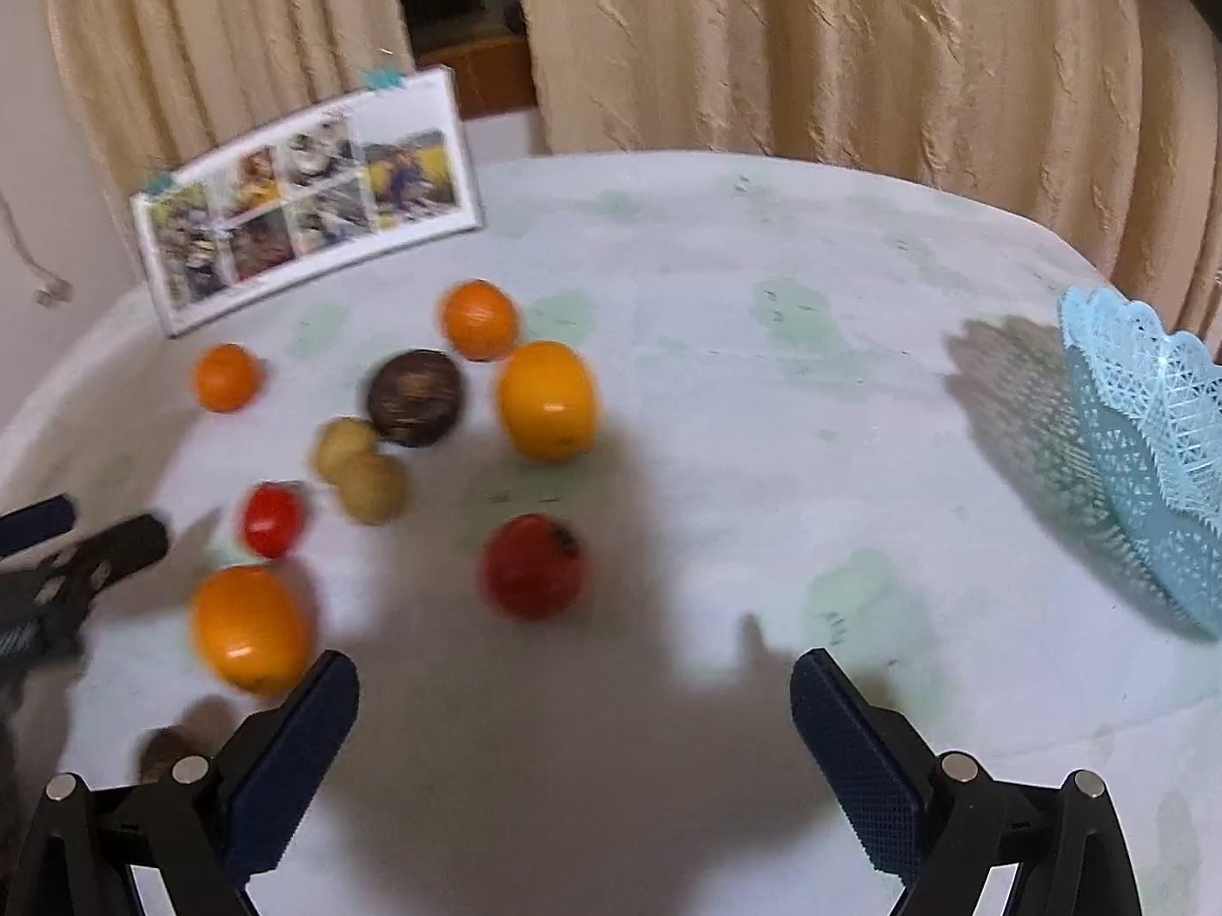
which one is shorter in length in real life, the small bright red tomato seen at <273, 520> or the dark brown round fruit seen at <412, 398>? the small bright red tomato
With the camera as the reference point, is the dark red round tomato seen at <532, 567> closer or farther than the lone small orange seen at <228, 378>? closer
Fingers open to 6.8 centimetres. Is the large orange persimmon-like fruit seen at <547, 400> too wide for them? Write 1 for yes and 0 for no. 0
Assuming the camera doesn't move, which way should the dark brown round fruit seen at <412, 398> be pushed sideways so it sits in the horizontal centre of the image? right
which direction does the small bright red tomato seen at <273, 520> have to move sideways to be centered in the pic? right
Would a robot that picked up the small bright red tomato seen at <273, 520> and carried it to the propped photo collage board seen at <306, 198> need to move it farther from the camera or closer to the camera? farther
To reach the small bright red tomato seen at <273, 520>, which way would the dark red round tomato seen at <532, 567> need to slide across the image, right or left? left
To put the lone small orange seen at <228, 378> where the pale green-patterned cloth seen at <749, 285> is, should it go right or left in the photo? right
